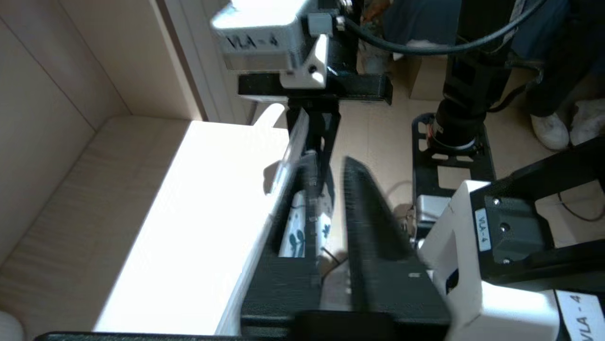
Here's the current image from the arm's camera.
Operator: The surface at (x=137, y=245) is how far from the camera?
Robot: 38.4 cm.
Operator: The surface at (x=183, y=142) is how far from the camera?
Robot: 47.7 cm.
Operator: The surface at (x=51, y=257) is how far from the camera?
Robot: 37.7 cm.
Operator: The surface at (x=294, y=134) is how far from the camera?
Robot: 21.9 cm.
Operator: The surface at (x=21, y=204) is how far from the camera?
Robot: 38.5 cm.
